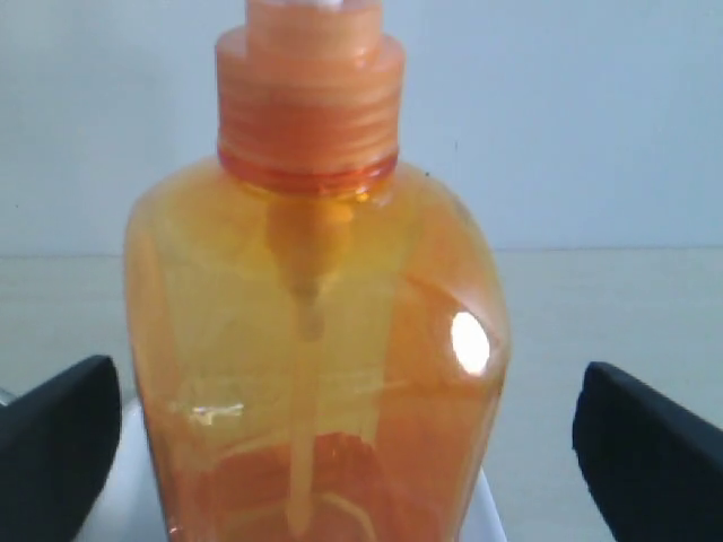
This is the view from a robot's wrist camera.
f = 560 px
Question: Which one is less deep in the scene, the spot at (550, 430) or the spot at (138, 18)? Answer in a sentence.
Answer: Of the spot at (550, 430) and the spot at (138, 18), the lower depth value goes to the spot at (550, 430).

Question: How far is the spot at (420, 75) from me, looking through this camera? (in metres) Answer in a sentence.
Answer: The estimated depth of the spot at (420, 75) from the camera is 0.39 metres.

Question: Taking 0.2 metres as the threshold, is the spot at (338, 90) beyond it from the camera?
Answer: Yes.

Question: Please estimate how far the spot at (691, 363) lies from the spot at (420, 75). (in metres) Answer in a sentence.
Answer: The straight-line distance between the spot at (691, 363) and the spot at (420, 75) is 0.26 metres.

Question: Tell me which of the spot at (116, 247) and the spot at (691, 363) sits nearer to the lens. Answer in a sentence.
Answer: Of the spot at (116, 247) and the spot at (691, 363), nearest the camera position is the spot at (691, 363).

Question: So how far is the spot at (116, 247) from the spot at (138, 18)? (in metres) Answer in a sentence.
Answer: The spot at (116, 247) and the spot at (138, 18) sit about 0.18 metres from each other.

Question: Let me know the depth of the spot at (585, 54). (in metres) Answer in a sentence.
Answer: The distance between the lens and the spot at (585, 54) is 0.39 metres.

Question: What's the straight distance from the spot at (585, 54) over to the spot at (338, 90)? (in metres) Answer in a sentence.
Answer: The real-world distance between the spot at (585, 54) and the spot at (338, 90) is approximately 0.17 metres.

